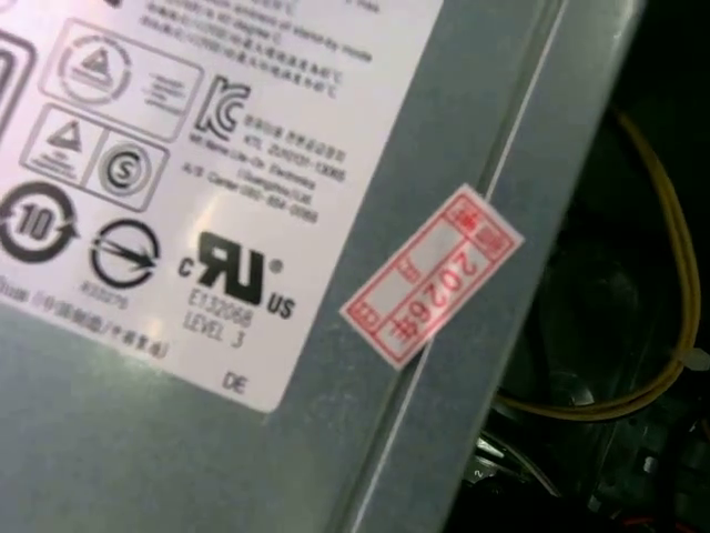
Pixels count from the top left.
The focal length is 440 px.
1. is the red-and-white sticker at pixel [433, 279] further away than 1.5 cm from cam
yes
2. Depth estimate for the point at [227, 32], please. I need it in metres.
I'd estimate 0.037 m.
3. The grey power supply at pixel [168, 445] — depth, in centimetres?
It's 3.5 cm away.
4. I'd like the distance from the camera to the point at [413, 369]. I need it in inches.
Estimated at 1.4 in.
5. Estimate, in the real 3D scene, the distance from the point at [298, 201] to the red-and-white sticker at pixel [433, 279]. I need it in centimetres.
Close to 1.3 cm.
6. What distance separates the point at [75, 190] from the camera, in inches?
Maybe 1.4 in.
